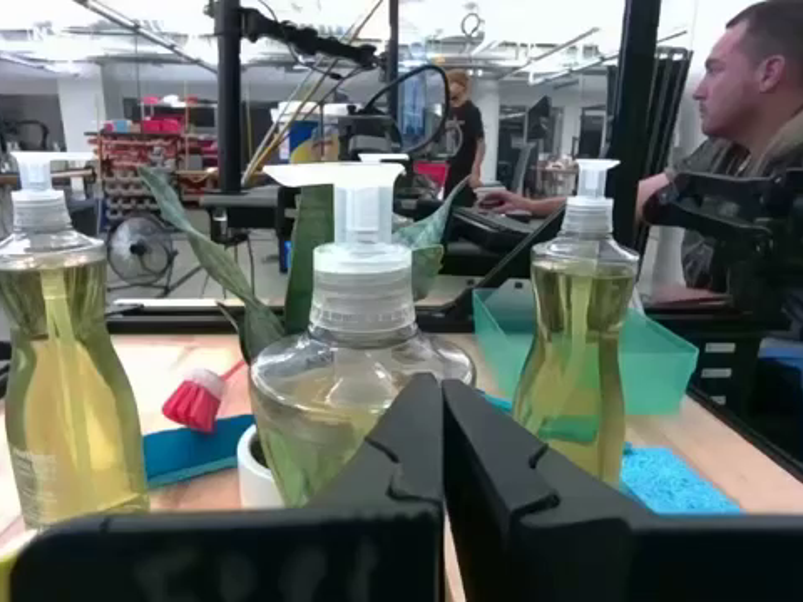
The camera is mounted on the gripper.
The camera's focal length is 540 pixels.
**Question:** how much distance between gripper fingers and the bottle at (x=69, y=398)
**Answer:** 0.292 m

